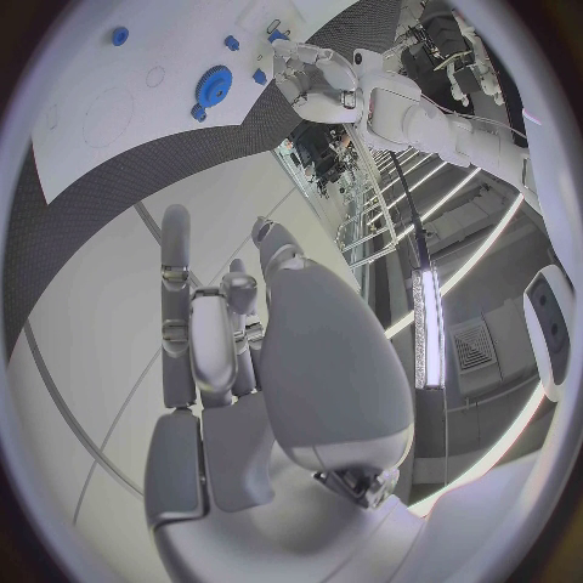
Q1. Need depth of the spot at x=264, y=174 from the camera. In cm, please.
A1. 128.6

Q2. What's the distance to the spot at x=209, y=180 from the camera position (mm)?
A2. 1115

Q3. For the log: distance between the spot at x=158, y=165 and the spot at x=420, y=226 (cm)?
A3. 89.4

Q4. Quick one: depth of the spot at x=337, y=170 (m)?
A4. 1.837

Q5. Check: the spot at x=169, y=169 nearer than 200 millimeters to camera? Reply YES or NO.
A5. NO

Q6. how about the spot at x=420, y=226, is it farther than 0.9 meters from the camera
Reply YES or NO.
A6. NO

